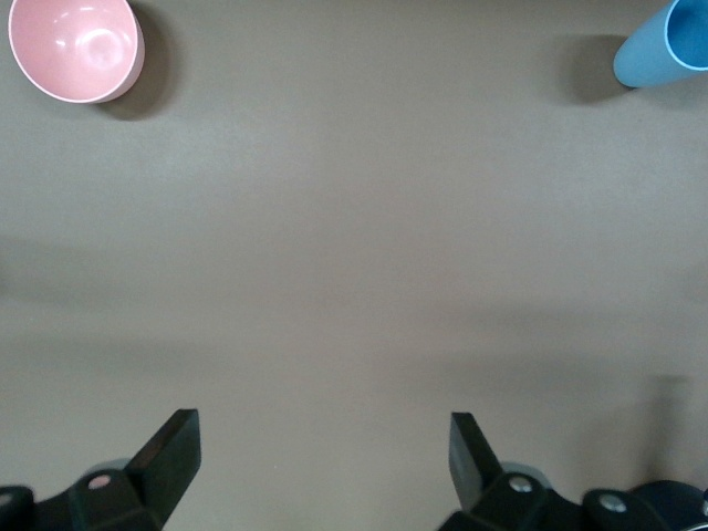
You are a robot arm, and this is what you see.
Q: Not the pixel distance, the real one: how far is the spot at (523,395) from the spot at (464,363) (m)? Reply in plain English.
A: Roughly 0.091 meters in a straight line.
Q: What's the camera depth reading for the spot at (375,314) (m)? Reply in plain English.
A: About 0.542 meters from the camera.
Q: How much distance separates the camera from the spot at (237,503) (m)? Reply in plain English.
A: Close to 0.587 meters.
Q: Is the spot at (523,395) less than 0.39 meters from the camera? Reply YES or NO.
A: NO
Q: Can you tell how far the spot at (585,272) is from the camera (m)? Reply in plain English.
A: Looks like 0.530 meters.
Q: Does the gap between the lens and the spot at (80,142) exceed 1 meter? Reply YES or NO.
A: NO
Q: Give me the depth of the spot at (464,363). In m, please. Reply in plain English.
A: Roughly 0.550 meters.
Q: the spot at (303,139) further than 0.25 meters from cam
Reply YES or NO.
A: YES
